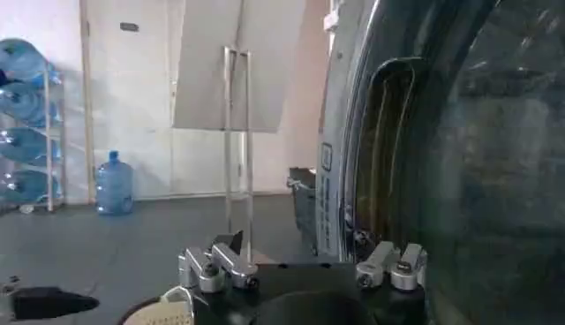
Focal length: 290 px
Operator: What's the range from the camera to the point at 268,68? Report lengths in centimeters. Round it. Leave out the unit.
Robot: 147
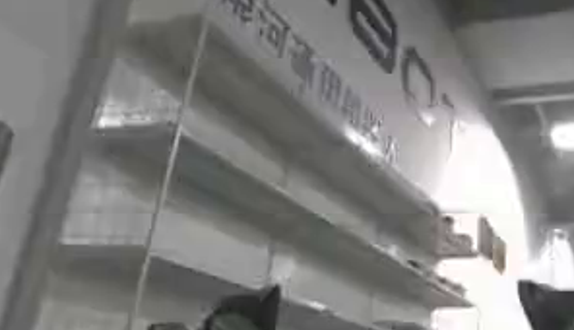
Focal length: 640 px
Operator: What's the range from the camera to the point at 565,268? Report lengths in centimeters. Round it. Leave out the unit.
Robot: 769
